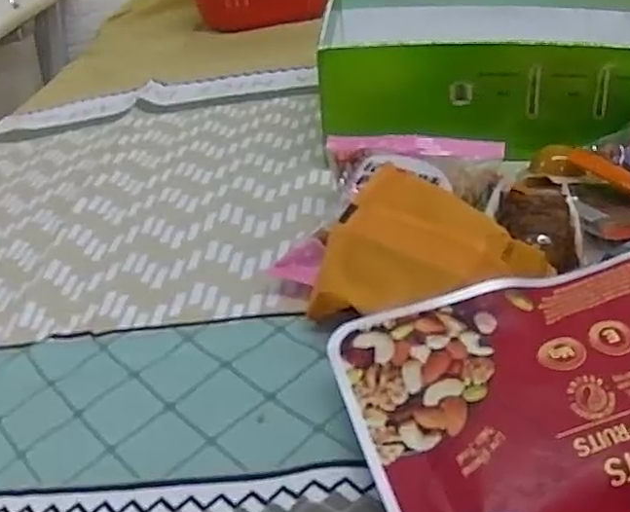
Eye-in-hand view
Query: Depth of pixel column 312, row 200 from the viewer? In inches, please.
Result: 14.5 in
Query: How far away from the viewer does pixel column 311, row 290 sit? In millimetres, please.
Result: 272 mm
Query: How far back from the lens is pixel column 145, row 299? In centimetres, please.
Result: 31.0 cm
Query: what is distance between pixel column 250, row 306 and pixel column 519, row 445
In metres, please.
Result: 0.138 m
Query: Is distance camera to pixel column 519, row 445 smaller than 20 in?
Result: yep
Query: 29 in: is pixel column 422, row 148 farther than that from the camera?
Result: nope
